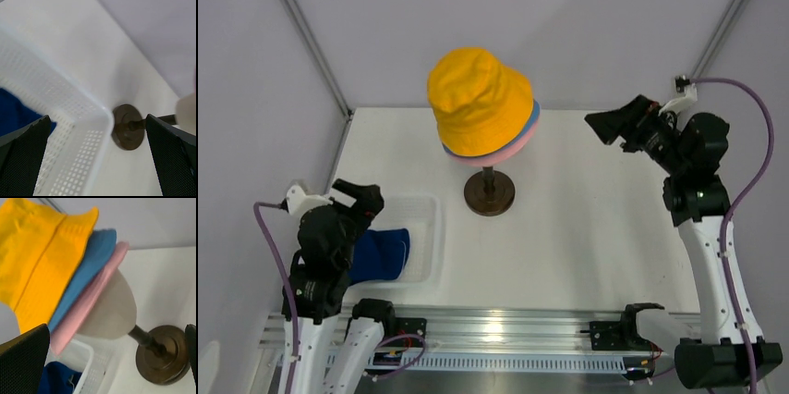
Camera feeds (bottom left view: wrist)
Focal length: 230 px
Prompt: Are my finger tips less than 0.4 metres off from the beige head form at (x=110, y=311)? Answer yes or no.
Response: yes

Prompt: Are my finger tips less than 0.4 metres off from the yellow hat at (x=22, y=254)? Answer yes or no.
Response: yes

